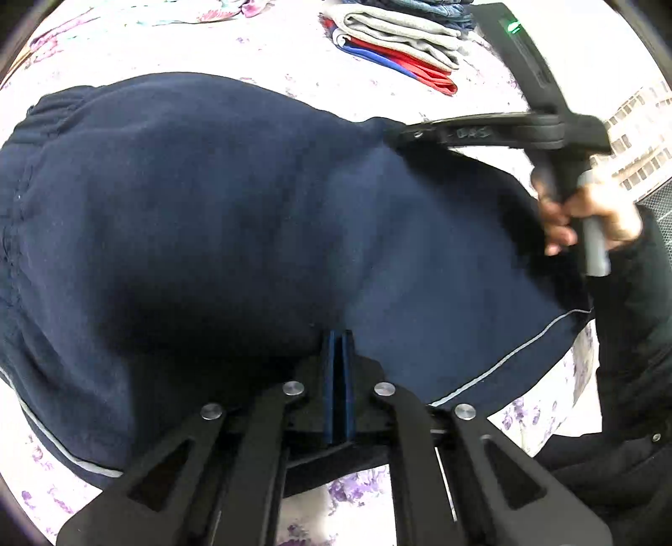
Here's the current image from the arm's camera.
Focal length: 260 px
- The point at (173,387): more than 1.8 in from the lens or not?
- Yes
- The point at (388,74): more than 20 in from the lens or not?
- No
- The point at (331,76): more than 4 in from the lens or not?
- Yes
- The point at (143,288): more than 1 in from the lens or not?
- Yes
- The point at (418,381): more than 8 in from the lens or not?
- No
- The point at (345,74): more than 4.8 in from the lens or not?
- Yes
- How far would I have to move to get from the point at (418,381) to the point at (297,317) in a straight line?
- 2.9 in
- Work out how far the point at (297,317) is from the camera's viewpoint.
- 4.4 in
